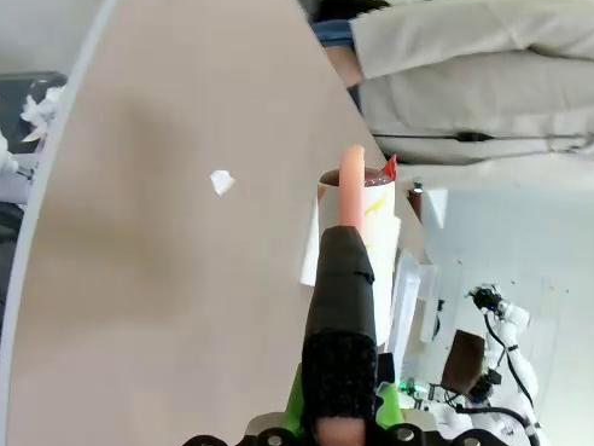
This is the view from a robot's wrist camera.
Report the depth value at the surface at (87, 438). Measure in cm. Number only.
23.1
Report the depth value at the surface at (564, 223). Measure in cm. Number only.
361.1
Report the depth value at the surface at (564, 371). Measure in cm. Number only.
325.9
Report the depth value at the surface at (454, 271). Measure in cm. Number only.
394.5
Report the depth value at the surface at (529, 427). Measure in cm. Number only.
104.7
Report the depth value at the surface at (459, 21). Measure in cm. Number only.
59.2
